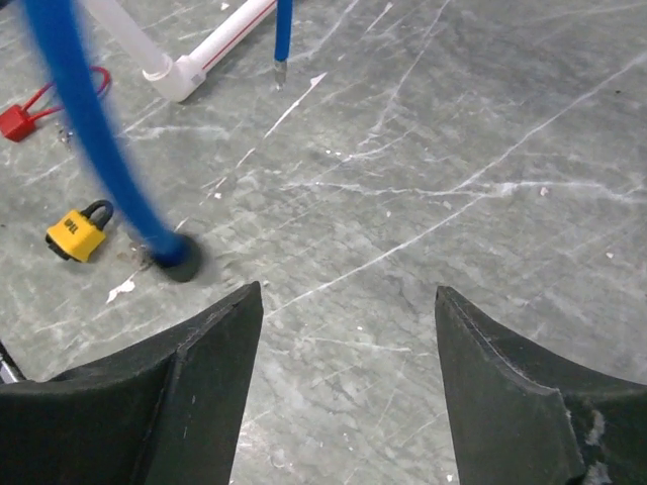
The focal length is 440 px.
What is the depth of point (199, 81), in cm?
49.1
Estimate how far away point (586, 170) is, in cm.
39.2
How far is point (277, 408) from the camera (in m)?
0.372
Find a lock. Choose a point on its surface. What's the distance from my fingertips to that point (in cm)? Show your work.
Where the fingertips would meet: pixel (346, 295), depth: about 14.9 cm
Lock: pixel (74, 236), depth: about 43.3 cm
Ahead = object depth - fingertip depth = 43.3 - 14.9 = 28.4 cm
Right of the fingertips: about -28.2 cm
Down from the fingertips: about -2.2 cm
Distance = sqrt(ahead^2 + right^2 + down^2) = sqrt(28.4^2 + (-28.2)^2 + (-2.2)^2) = 40.1 cm
